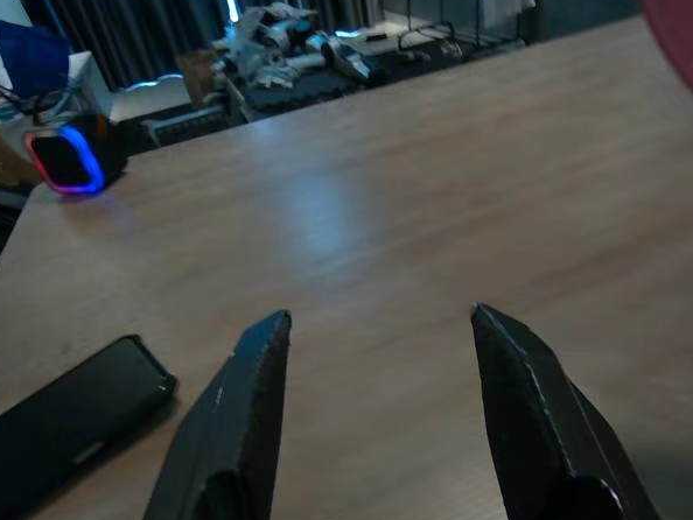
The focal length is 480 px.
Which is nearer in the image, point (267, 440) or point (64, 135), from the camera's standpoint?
point (267, 440)

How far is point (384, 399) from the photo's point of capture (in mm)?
223

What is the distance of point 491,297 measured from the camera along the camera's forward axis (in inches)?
10.78

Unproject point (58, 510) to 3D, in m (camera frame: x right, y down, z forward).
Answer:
(-0.126, 0.110, 0.213)

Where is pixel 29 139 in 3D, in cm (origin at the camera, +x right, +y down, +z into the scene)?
(-36.3, -13.9, 55.7)

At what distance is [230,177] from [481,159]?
0.821 feet

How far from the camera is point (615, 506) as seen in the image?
62mm

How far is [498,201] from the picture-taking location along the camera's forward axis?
0.368 m

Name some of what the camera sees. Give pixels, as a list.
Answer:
- black phone [60, 431]

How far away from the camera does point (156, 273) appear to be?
374 mm

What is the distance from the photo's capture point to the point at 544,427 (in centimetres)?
7.1

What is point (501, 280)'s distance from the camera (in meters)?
0.286

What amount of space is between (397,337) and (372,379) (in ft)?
0.105

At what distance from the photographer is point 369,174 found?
452 millimetres

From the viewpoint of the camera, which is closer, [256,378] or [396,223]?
[256,378]

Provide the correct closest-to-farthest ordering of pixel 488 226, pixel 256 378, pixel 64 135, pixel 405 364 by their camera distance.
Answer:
1. pixel 256 378
2. pixel 405 364
3. pixel 488 226
4. pixel 64 135

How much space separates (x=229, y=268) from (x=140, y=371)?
0.110 metres

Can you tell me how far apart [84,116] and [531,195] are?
0.508m
